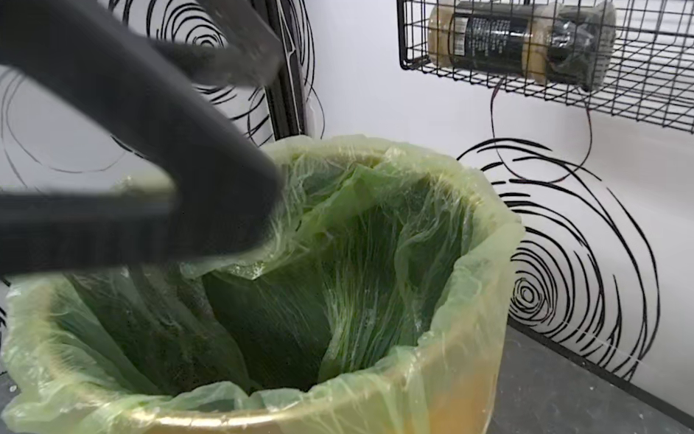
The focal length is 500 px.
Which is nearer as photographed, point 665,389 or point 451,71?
point 451,71

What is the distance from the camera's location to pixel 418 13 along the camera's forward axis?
33.8cm

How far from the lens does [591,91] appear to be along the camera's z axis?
0.927ft

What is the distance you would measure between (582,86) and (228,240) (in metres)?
0.26

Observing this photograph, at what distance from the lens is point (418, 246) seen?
0.33 meters

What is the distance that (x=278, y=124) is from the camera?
817mm

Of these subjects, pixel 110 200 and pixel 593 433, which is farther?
pixel 593 433

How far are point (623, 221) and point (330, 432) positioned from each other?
1.358 feet

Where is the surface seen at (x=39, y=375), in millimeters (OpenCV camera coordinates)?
(-113, 57, 195)

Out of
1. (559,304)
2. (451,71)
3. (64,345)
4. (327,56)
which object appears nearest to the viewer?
(64,345)

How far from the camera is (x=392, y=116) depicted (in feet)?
2.25

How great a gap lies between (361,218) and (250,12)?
0.20 meters

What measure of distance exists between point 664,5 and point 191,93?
0.41m

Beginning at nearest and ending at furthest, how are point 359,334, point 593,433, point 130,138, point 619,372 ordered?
point 130,138 → point 359,334 → point 593,433 → point 619,372

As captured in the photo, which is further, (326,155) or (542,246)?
(542,246)

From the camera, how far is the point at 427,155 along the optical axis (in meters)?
0.32

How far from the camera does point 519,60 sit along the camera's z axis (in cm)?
29.2

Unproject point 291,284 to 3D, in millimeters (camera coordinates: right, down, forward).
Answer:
(-40, 50, 379)

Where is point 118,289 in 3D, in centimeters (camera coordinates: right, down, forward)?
(-11.8, 3.8, 27.5)

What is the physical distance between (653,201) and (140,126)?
18.90 inches

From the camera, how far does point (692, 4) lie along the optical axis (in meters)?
0.35

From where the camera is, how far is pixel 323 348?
40.8 cm

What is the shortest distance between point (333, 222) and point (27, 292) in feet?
0.57
